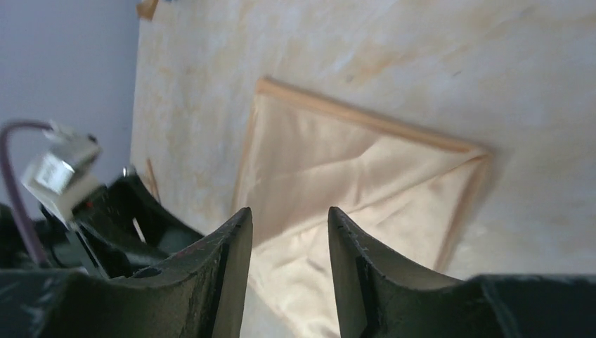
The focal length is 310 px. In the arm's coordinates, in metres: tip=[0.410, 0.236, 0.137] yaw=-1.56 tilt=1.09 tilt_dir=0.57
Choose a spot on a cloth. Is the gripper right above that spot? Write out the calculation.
Cloth: at (329, 156)
Spot straight below the gripper: (401, 196)
Error right in the image ~ -0.071 m
Error up in the image ~ 0.031 m
Image right, in the arm's axes = (cos(yaw), sin(yaw)) = (cos(-1.56), sin(-1.56)) = (0.011, -1.000)
Image up, in the arm's axes = (-sin(yaw), cos(yaw)) = (1.000, 0.011)
Move = error right * image right + error up * image up = -0.071 * (0.011, -1.000) + 0.031 * (1.000, 0.011) = (0.030, 0.071) m
Target = tip + move = (0.410, 0.236) + (0.030, 0.071) = (0.440, 0.307) m
Distance to move = sqrt(0.030**2 + 0.071**2) = 0.077 m
Lined up (within 0.02 m)? 0.077 >= 0.02, so no
